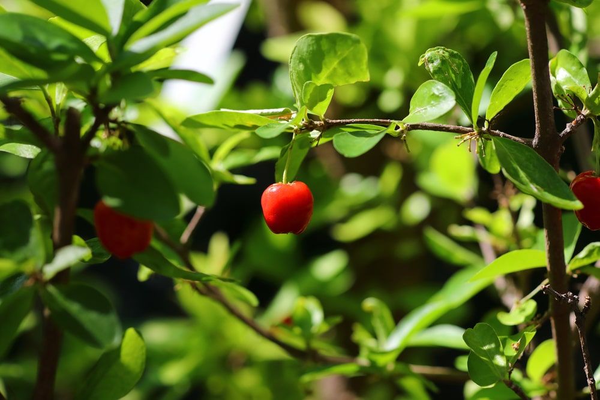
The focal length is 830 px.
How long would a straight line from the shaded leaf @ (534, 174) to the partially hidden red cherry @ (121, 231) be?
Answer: 5.0 inches
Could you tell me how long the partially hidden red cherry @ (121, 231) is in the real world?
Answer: 0.8 inches
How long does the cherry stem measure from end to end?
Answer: 0.8 inches
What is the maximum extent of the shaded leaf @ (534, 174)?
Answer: 1.3 inches
